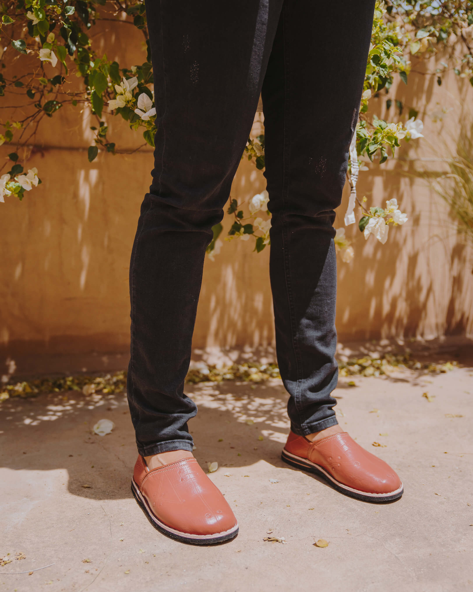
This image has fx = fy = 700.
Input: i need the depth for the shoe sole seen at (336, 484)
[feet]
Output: The camera is 4.5 ft from the shoe sole seen at (336, 484).
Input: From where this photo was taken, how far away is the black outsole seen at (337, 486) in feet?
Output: 4.5 ft, roughly.
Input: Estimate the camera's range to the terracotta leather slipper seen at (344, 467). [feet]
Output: 4.5 ft, roughly.
